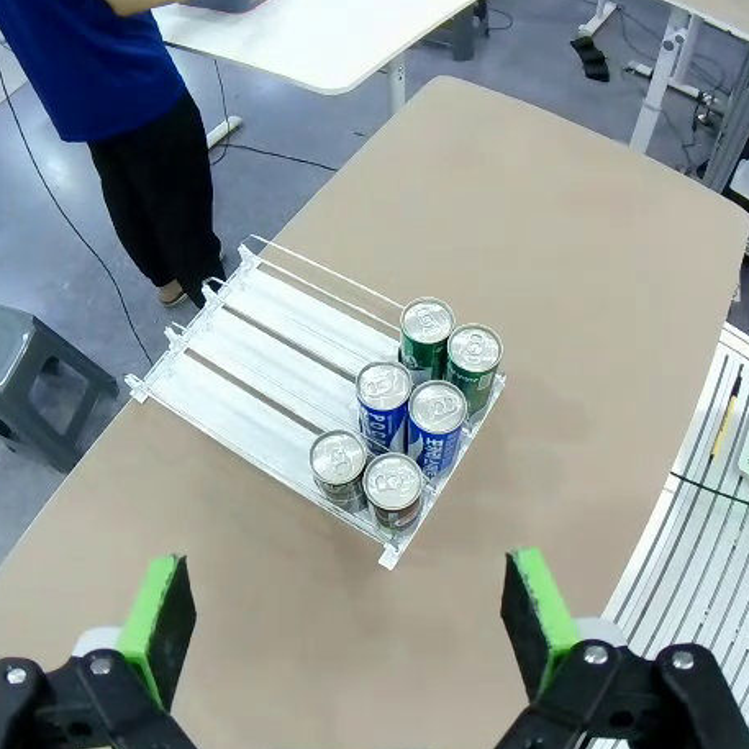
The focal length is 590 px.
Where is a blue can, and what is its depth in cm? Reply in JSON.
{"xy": [436, 404], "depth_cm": 51.5}
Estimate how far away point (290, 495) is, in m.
0.64
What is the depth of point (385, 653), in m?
0.55
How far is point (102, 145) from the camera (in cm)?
115.6
